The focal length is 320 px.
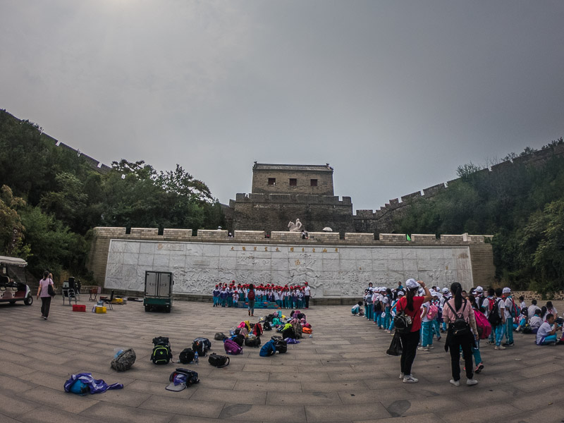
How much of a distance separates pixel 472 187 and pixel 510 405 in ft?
77.6

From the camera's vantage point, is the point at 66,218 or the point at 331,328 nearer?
the point at 331,328

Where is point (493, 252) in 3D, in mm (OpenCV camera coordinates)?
(13285, 2595, 20031)

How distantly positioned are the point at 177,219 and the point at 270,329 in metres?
16.8

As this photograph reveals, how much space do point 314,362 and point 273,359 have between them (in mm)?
786

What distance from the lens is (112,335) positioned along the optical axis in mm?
7586

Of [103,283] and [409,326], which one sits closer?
[409,326]

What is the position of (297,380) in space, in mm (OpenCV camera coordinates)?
(247, 2627, 4953)

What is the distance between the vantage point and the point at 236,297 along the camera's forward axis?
669 inches

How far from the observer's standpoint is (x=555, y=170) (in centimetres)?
2147

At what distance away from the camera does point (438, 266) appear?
1977cm

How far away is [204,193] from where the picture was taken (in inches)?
1182

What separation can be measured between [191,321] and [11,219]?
10.4m

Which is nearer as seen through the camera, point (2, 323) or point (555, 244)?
point (2, 323)

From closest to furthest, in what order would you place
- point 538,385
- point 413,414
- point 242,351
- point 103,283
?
1. point 413,414
2. point 538,385
3. point 242,351
4. point 103,283

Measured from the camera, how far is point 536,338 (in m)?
8.29

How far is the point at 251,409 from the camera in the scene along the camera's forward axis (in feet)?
12.5

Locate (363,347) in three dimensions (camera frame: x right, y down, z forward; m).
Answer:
(1.88, 3.15, 7.35)

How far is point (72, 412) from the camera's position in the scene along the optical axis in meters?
3.56

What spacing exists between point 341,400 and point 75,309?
10921 millimetres

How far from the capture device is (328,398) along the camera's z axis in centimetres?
422

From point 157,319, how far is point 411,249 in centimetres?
1543

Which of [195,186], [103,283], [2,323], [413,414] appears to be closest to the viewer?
[413,414]
